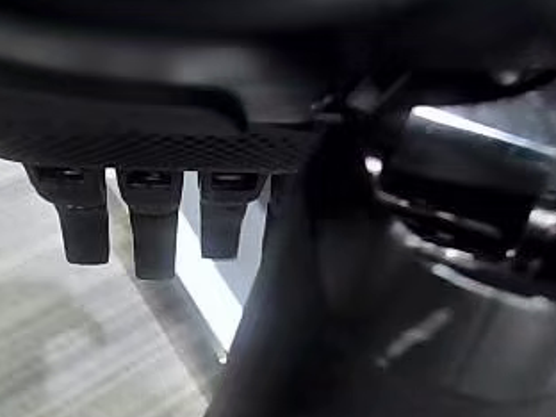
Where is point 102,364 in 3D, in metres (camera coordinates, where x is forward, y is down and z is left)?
(0.561, 0.173, 0.196)

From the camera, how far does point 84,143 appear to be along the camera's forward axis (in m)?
0.075

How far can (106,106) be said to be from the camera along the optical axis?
0.207 ft

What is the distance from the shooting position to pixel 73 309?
1.879ft

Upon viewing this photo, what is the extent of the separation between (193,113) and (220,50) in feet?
0.034

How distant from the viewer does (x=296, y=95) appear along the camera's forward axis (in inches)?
2.50

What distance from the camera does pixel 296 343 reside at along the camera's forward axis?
0.067m

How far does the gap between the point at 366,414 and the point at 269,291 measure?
2.0 centimetres

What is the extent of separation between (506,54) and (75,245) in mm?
117

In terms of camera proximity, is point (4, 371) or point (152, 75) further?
point (4, 371)

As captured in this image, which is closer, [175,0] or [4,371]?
[175,0]

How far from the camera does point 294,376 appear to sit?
0.223ft

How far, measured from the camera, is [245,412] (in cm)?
7.3

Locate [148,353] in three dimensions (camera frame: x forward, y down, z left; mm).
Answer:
(587, 167, 149)

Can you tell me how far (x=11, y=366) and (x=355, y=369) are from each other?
562 mm

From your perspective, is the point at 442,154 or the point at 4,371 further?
the point at 4,371

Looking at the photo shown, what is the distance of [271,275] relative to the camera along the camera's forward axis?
72mm

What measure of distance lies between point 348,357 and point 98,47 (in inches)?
1.76

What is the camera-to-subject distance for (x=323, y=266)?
6.5 cm

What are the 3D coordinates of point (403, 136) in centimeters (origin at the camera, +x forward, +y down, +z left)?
(6.3, -0.8, -1.4)
